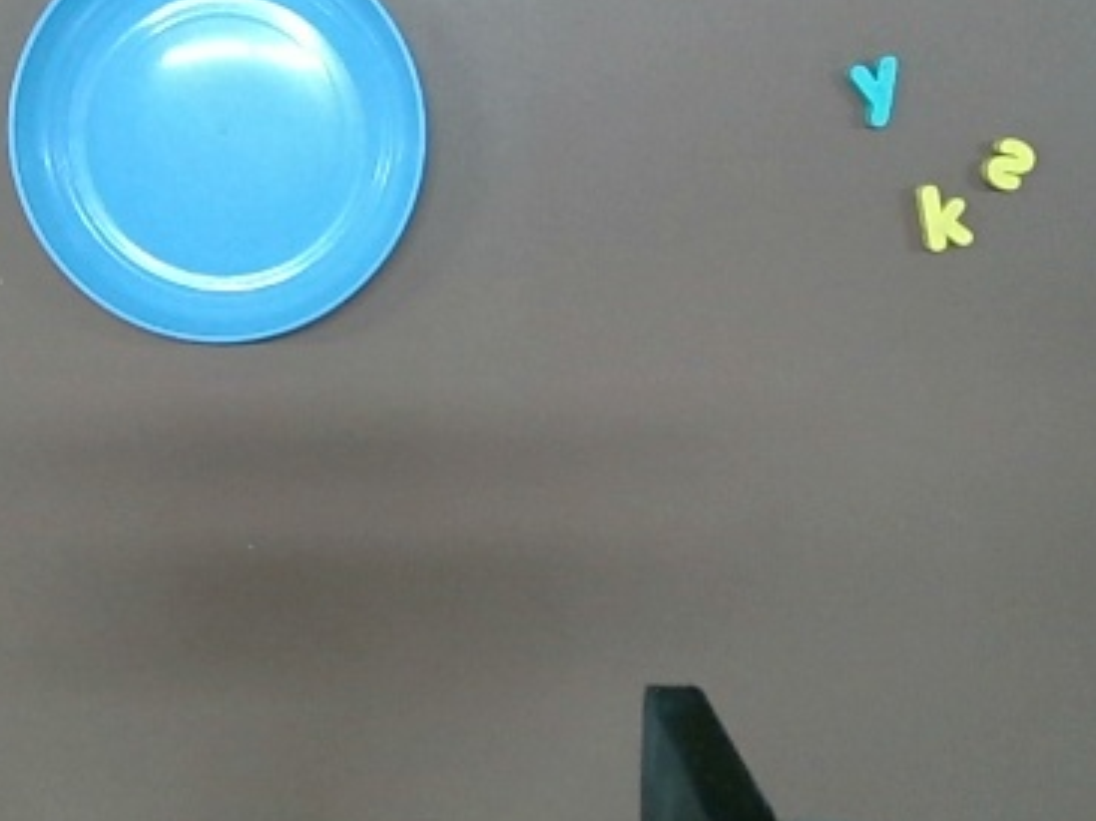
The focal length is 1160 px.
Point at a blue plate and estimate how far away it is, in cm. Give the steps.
Pixel: (220, 127)
Endpoints: (10, 131), (423, 131)
Span in pixels = 423 - 10 = 413 px
Actual span: about 19.8 cm
Depth = focal length * actual span / span in pixels = 1160 * 19.8 / 413 = 55.6 cm
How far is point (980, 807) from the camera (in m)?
0.614
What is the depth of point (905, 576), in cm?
60.0
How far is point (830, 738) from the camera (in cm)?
60.9
